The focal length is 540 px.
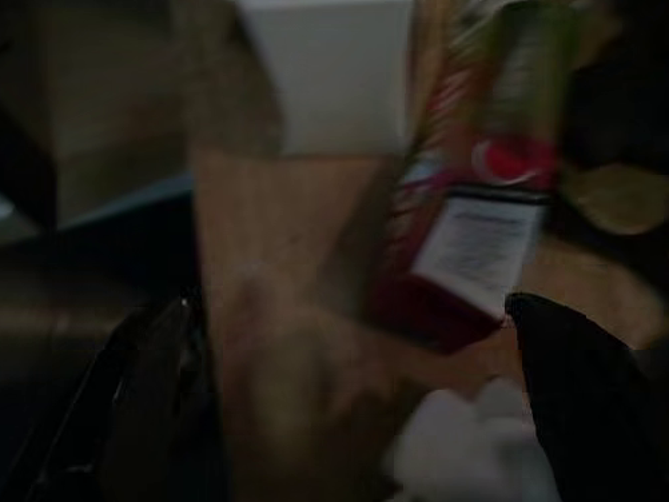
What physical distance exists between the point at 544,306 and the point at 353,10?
87 mm

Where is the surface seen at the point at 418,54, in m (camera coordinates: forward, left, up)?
(0.210, -0.033, 0.076)

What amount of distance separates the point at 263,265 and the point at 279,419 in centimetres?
5.3

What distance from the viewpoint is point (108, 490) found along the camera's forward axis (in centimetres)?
7.0

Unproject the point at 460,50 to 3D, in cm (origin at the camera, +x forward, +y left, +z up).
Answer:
(20.2, -4.7, 7.5)

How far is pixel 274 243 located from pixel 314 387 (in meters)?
0.05

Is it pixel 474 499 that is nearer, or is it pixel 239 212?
pixel 474 499

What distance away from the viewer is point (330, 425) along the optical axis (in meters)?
0.17

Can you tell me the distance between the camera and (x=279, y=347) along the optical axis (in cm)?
17.8

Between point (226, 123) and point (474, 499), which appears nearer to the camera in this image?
point (474, 499)

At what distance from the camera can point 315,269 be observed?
0.610 ft

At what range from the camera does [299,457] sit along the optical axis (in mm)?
162

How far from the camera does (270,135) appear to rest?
209mm

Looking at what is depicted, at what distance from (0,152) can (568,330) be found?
1069 mm

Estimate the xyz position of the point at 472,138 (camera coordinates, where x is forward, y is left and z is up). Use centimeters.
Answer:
(16.4, -4.1, 3.4)

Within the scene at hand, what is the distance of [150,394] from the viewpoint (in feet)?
0.29

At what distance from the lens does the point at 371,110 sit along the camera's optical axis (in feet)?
0.58

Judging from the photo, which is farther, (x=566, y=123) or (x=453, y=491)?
(x=566, y=123)

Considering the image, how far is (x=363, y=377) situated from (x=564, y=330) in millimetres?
85

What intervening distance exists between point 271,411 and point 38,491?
10.8 centimetres

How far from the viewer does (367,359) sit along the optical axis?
0.563 ft
